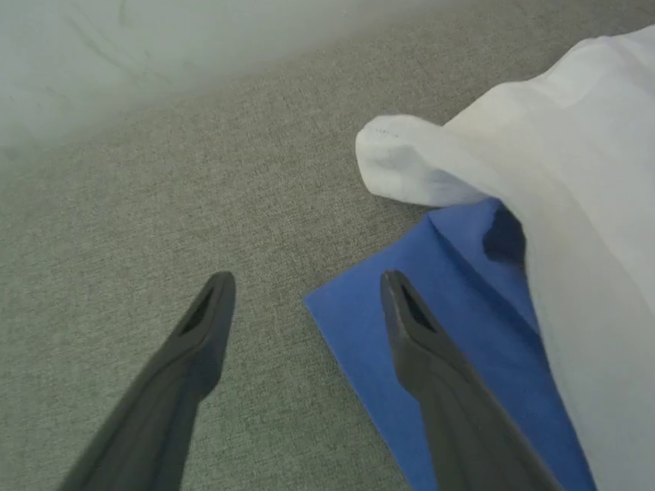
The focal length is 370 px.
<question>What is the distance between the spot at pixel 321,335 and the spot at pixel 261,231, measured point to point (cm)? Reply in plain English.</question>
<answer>Close to 5.8 cm.</answer>
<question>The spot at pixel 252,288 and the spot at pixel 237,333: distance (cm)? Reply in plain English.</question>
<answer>Roughly 2.0 cm in a straight line.</answer>
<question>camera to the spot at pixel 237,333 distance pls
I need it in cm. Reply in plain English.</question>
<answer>Estimated at 16.2 cm.</answer>
